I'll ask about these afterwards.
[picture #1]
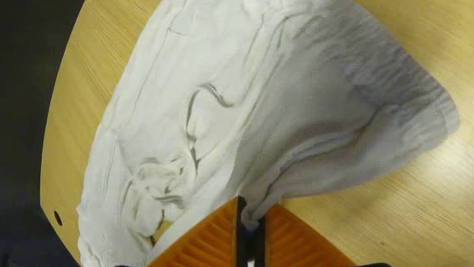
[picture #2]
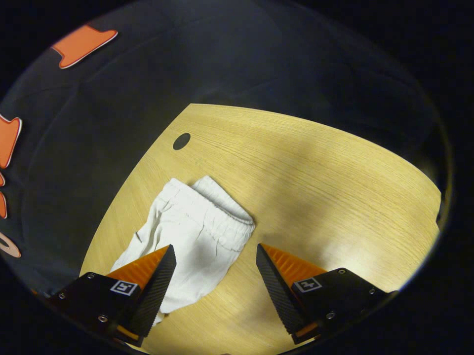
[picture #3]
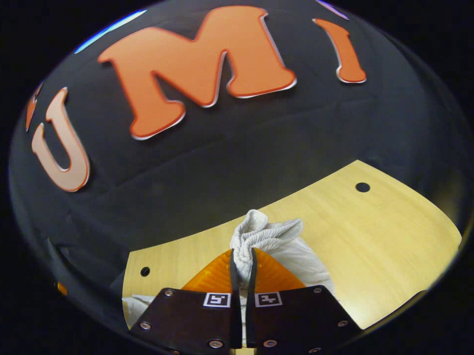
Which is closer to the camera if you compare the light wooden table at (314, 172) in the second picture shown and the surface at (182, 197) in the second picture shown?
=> The light wooden table at (314, 172) in the second picture shown.
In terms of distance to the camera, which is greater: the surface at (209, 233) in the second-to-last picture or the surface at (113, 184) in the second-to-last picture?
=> The surface at (113, 184) in the second-to-last picture.
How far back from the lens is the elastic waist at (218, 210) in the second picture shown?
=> 7.8 inches.
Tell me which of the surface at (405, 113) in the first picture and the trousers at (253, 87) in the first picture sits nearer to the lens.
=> The surface at (405, 113) in the first picture.
